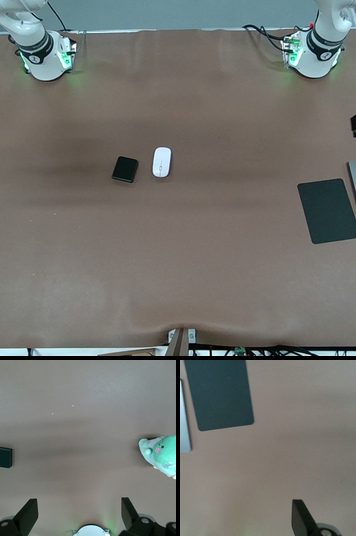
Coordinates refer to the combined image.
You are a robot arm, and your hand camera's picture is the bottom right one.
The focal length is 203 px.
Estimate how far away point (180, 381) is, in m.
0.55
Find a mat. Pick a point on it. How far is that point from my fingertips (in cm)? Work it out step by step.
Where the fingertips would meet: at (232, 509), depth ~ 16.4 cm
Mat: at (218, 388), depth ~ 54.9 cm
Ahead = object depth - fingertip depth = 54.9 - 16.4 = 38.5 cm
Right of the fingertips ~ -6.1 cm
Down from the fingertips ~ -18.5 cm
Total distance = sqrt(ahead**2 + right**2 + down**2) = sqrt(38.5**2 + (-6.1)**2 + (-18.5)**2) = 43.1 cm
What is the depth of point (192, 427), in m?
0.58
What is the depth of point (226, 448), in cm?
59.8
